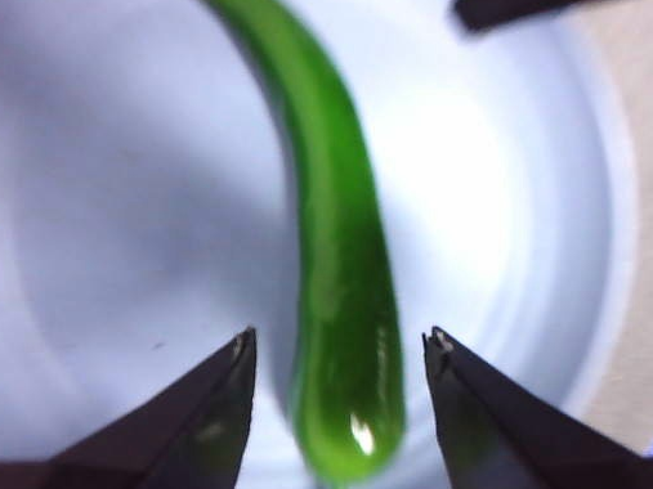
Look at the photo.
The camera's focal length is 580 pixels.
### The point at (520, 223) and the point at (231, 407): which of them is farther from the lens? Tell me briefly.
The point at (520, 223), by depth.

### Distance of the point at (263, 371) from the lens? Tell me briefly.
23.7cm, roughly.

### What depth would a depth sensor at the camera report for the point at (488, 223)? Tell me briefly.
Around 25.1cm.

